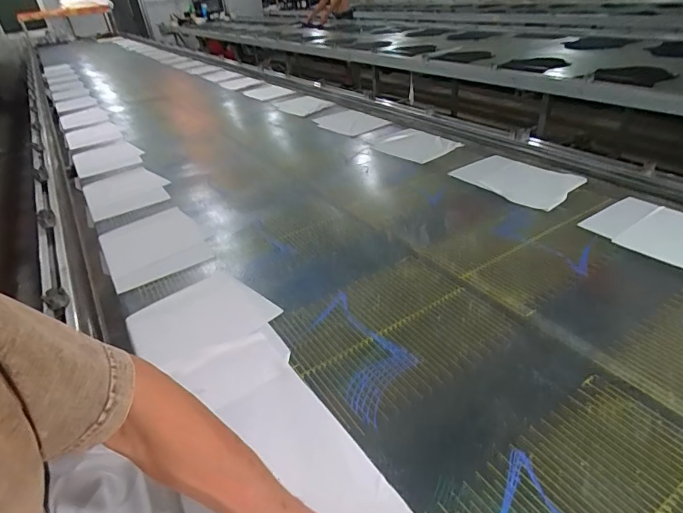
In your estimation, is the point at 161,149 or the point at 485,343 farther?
the point at 161,149

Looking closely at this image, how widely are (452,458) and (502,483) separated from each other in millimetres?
59

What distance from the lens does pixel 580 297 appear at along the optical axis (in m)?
0.718

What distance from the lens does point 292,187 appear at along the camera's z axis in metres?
1.194

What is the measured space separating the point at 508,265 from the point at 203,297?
0.582 metres

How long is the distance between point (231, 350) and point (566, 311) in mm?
553

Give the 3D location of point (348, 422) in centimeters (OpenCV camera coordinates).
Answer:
(0.9, 22.1, 56.4)

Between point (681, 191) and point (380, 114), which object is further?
point (380, 114)

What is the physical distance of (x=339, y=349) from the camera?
67.2 cm

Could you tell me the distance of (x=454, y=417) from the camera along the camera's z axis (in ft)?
1.828

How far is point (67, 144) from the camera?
1.586m

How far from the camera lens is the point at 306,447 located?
542 millimetres

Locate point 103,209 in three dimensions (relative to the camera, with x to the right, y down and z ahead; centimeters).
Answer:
(-64.7, -12.7, 115.1)

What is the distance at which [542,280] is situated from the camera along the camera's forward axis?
0.756 m

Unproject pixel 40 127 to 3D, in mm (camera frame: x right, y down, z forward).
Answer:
(-1225, -526, 1725)

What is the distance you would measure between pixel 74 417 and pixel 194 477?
0.121 m

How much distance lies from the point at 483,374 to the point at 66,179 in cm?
141.6

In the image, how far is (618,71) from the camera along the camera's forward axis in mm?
1826

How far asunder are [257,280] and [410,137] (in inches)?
32.91

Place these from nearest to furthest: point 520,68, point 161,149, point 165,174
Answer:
point 165,174, point 161,149, point 520,68

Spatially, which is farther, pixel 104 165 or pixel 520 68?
pixel 520 68

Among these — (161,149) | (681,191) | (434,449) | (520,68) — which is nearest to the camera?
(434,449)

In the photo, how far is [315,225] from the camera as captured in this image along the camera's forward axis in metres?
1.009
